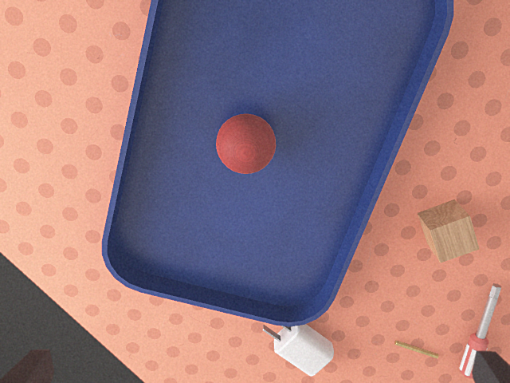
(1) Give the distance from the end effector fingertips to the screwdriver seen at (480, 337). Tell me briefly.
Solution: Close to 35.0cm.
(2) How far does the block seen at (449, 230) sit from the gripper fingertips? Tell me briefly.
Solution: Around 26.6cm to the block seen at (449, 230).
(3) Which way should you move, and how far in each direction, so you point directly at the surface at (56, 64)? Tell me briefly.
Solution: 13.7cm to the left and 3.4cm up, then it's aligned.
(4) I'm teleoperating. How do I nudge the gripper in its own frame to get to the surface at (125, 74)? Tell me briefly.
Solution: It's 9.2cm to the left, 2.7cm up and 24.3cm forward.
(5) What's the horizontal offset of the tray seen at (318, 172) from the tool tip in this view? Tell me briefly.
Solution: 4.1cm to the right, more or less.
(6) What lateral offset do the fingertips have to make up to be aligned with the charger seen at (302, 347)? Tell me briefly.
Solution: Roughly 3.4cm to the right for the charger seen at (302, 347).
